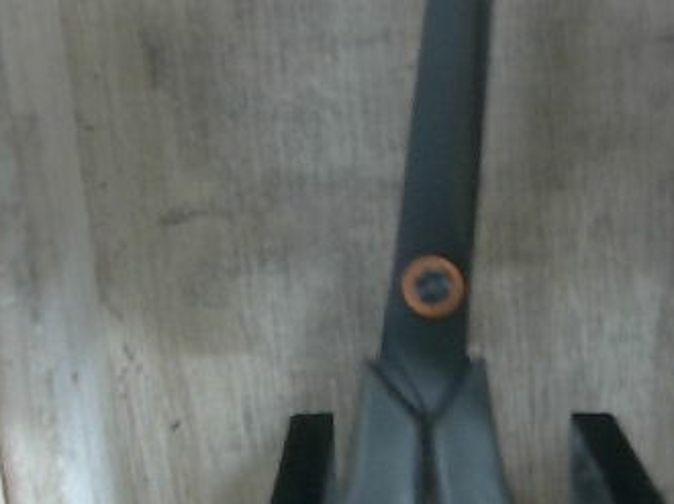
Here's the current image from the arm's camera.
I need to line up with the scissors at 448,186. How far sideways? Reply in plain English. My estimate is 1 mm to the left.
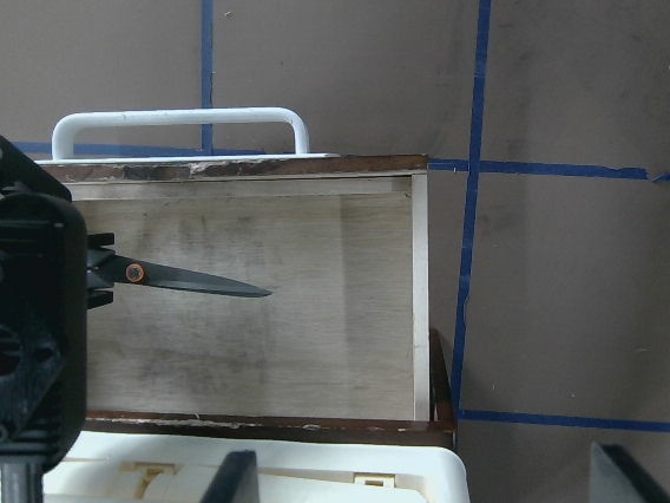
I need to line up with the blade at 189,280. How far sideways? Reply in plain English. My estimate is 126 mm to the left.
